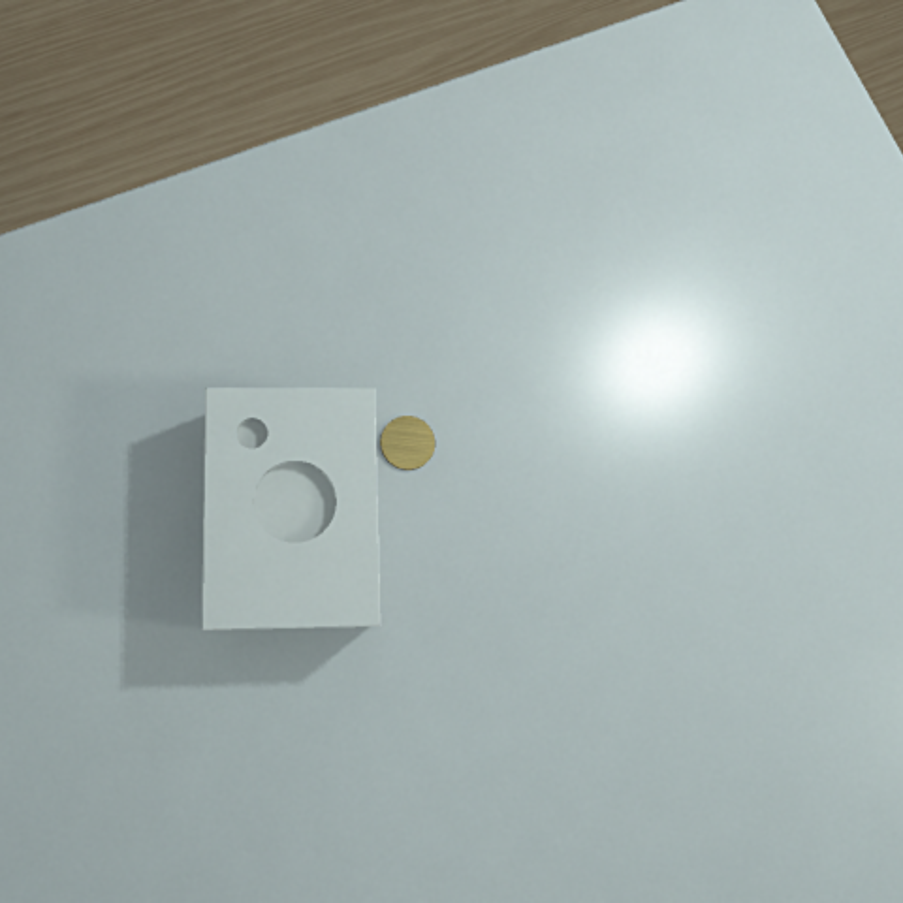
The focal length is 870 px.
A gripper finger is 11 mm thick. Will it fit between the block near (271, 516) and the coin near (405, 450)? No.
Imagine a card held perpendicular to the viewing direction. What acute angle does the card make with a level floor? About 16 degrees.
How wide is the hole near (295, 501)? About 32 mm.
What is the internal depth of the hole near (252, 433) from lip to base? About 5 mm.
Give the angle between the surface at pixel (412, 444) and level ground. About 0 degrees.
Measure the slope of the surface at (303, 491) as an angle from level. About 0 degrees.
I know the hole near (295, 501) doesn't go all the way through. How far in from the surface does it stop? About 6 mm.
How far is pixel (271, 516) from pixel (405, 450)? About 74 mm.
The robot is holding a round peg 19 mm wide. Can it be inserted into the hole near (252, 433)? No.
